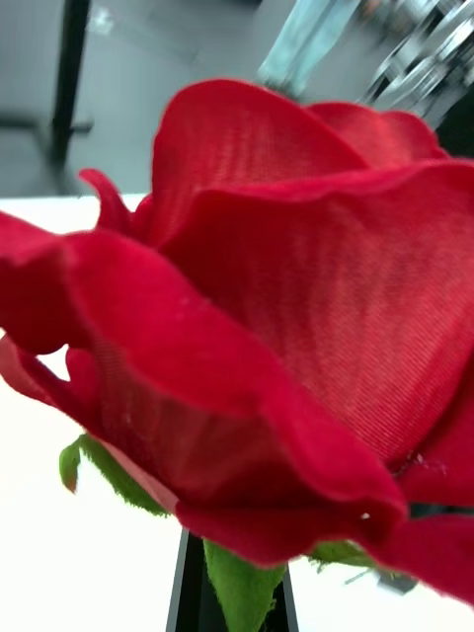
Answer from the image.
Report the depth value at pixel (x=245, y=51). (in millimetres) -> around 2557 mm
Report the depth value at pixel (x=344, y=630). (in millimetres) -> around 372 mm
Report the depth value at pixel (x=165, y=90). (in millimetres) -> around 1945 mm
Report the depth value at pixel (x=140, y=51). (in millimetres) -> around 1997 mm
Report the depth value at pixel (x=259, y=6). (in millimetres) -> around 3003 mm
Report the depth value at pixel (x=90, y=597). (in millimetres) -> around 297 mm
